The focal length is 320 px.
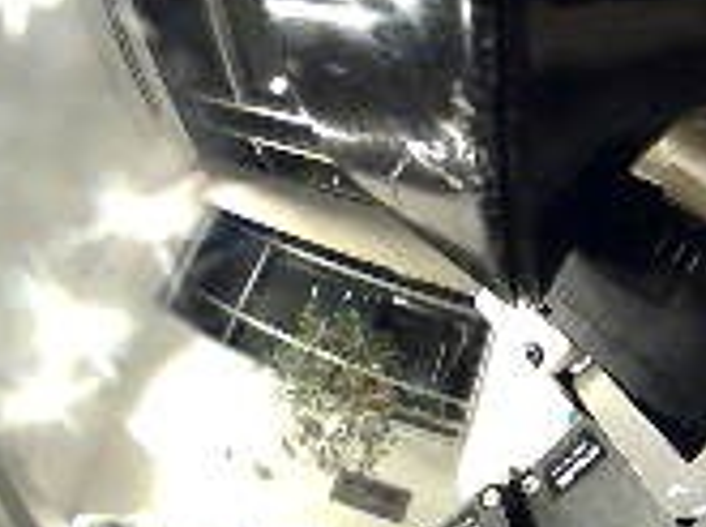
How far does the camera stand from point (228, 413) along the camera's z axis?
11.376ft

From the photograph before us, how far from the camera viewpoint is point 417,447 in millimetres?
3173

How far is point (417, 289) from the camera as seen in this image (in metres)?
3.988

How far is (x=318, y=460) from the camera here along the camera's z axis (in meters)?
2.382

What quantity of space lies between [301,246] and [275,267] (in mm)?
480

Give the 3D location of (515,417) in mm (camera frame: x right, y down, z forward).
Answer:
(425, 454, 810)

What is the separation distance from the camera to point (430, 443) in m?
3.182

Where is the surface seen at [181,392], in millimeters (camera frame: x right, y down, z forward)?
(-2014, 1519, 3607)

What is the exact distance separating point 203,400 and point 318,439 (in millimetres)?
1799

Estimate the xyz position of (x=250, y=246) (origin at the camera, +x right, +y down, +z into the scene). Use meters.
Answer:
(-1.485, -0.213, 4.743)

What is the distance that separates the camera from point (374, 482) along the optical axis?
9.905 ft

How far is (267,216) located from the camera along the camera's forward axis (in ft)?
12.340

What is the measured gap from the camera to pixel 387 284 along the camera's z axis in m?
4.064

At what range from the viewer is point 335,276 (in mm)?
4365
